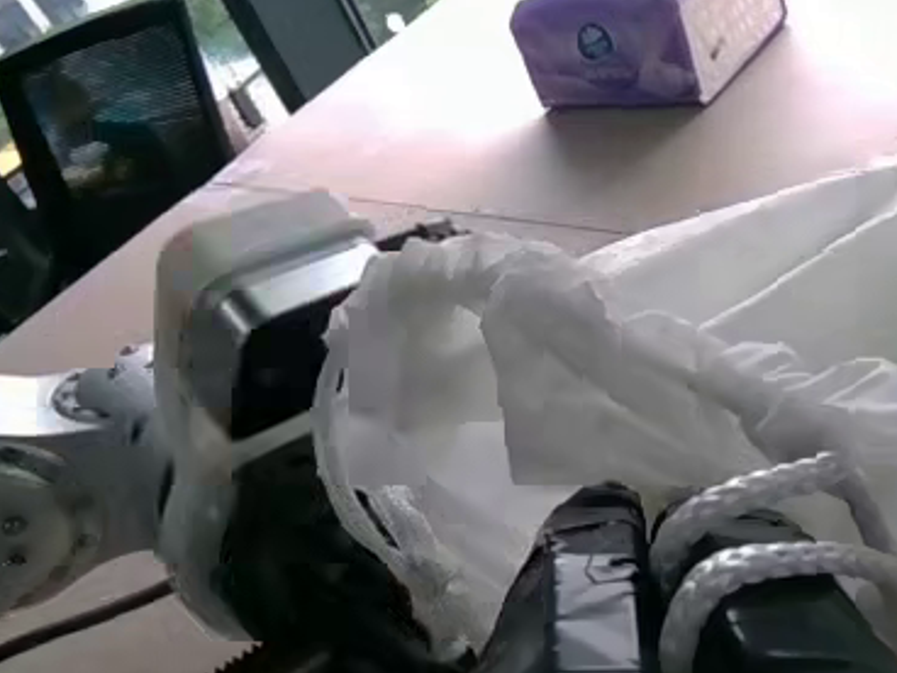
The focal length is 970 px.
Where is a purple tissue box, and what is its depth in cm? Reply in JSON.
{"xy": [637, 25], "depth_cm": 47.3}
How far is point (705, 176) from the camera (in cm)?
43.3
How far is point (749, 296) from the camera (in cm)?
16.0
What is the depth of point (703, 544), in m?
0.08
